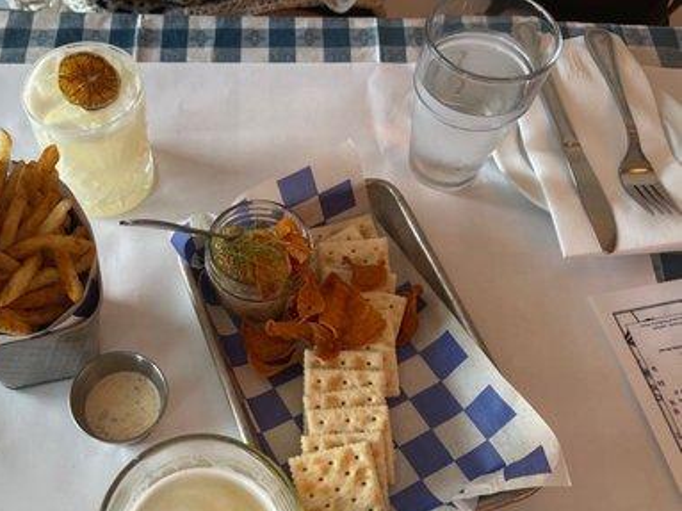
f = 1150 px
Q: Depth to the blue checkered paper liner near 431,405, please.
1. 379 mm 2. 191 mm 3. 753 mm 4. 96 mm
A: 3.
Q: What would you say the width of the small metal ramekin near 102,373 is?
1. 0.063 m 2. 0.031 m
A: 1.
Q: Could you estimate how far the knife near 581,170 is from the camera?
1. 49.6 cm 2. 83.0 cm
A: 2.
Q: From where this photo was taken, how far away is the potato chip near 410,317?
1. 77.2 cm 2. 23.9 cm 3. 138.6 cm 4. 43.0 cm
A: 1.
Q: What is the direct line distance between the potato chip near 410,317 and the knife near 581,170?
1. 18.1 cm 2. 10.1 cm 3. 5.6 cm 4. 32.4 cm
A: 1.
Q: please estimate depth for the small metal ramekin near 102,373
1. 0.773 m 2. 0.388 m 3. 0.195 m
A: 1.
